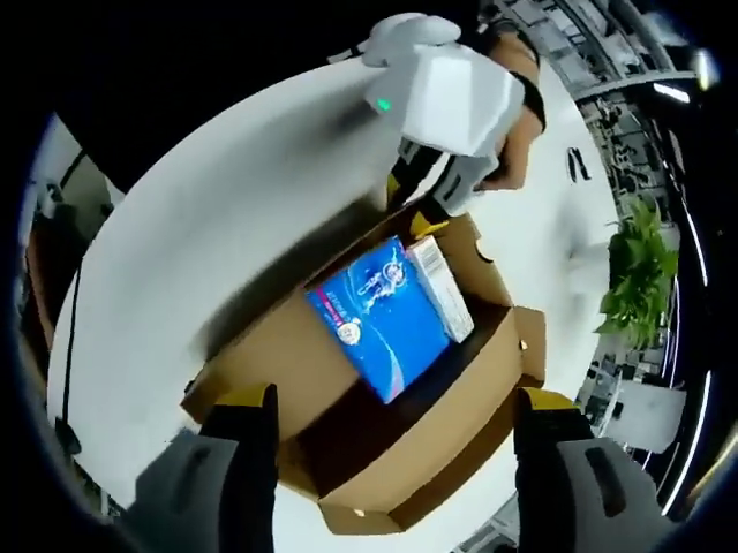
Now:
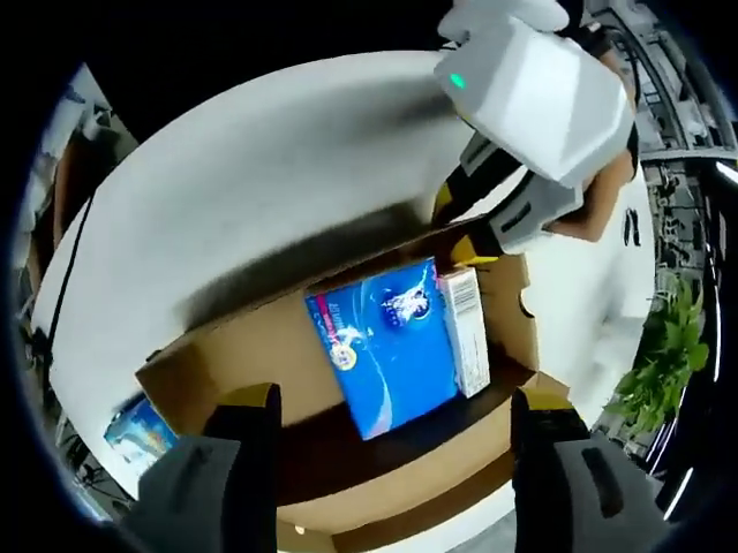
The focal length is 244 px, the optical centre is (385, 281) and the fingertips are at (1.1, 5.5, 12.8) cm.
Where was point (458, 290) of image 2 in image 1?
[423, 256]
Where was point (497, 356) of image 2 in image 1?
[473, 303]
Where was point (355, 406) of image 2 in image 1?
[370, 375]
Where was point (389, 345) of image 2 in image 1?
[383, 314]
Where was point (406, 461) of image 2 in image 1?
[425, 411]
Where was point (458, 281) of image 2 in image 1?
[421, 249]
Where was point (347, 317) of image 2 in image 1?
[344, 299]
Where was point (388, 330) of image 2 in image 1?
[378, 302]
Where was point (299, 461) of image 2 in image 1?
[338, 441]
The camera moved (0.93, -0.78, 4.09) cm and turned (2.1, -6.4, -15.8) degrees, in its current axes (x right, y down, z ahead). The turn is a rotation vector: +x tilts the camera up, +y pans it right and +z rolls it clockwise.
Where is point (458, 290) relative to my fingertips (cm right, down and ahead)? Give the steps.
Match in image 1: (423, 256)
Lens distortion: small
With the camera's turn undone = (423, 256) rotated by (-2.1, 6.4, 15.8) degrees = (455, 280)
Disparity in y = 280 - 290 = -10 px
Pixels from centre = 280 - 281 = -1 px
Depth = (focal length × move down - pixels from centre × move ahead) / disparity = (244 × (-0.78) - (-1) × 4.09) / (-10) = (-190.32 - (-4.09)) / (-10) = -186.23 / (-10) = 18.6 cm
Right of the camera ≈ 5.7 cm
Down from the camera ≈ 0.8 cm
Offset = (right, down, depth) - fingertips = (5.7, 0.8, 18.6) - (1.1, 5.5, 12.8) = (4.6, -4.7, 5.8) cm
If I closed now, would that point be between the fingertips? no
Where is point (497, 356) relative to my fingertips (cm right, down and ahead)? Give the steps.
Match in image 1: (473, 303)
Lens distortion: too large to triangulate
Depth by eye ≈ 23.1 cm
Right of the camera ≈ 11.9 cm
Down from the camera ≈ 8.0 cm
Offset = (right, down, depth) - fingertips = (11.9, 8.0, 23.1) - (1.1, 5.5, 12.8) = (10.8, 2.5, 10.3) cm
If I closed now, would that point be between the fingertips? no
